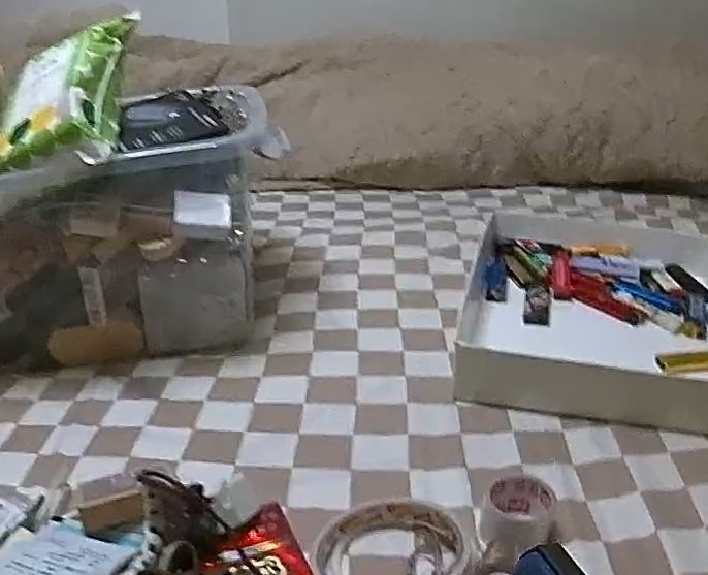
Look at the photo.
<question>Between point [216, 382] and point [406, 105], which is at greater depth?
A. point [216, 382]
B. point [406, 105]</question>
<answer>B. point [406, 105]</answer>
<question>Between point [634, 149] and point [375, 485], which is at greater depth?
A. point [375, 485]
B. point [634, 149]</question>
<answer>B. point [634, 149]</answer>
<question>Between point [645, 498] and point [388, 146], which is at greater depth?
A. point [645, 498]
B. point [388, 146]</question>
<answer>B. point [388, 146]</answer>
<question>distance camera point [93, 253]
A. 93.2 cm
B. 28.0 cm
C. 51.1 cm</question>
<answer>C. 51.1 cm</answer>
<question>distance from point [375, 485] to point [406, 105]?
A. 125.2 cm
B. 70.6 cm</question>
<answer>B. 70.6 cm</answer>
